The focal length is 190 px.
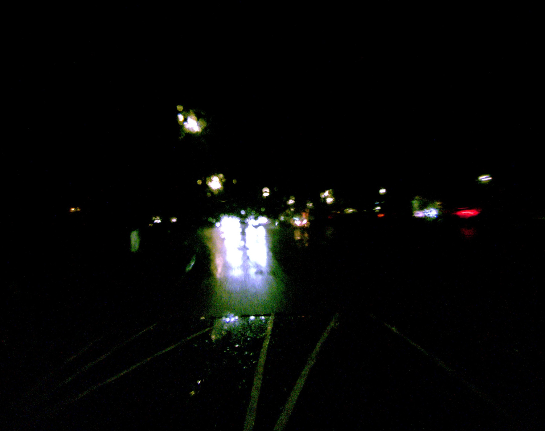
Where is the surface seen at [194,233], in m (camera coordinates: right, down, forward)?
(-9.15, 1.89, 22.16)

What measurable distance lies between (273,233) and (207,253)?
8963mm

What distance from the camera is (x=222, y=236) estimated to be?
18.2m

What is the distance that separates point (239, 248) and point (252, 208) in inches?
2232

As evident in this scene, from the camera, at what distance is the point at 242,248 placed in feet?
34.6

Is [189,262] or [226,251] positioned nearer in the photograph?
[189,262]

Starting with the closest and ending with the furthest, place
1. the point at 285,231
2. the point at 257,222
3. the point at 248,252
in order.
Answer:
the point at 248,252
the point at 285,231
the point at 257,222

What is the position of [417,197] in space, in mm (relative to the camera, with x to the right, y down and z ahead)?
(4894, -700, 6502)

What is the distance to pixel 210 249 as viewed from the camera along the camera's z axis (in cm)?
1070

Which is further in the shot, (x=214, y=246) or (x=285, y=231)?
(x=285, y=231)

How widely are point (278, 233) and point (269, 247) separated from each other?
7200mm

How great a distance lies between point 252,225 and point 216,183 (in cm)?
1960

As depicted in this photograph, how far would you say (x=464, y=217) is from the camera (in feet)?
51.7

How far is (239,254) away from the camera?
342 inches

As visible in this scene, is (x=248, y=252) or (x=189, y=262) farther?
(x=248, y=252)

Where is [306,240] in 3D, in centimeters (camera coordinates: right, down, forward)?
(209, 142, 1203)

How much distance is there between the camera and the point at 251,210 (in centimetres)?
6778

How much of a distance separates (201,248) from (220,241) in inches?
108

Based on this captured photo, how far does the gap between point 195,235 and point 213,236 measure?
11.3 ft

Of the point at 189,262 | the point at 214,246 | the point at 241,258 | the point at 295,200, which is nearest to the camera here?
the point at 189,262

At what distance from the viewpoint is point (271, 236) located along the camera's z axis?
1472 centimetres

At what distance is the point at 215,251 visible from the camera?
32.0ft

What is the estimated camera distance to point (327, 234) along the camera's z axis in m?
14.1
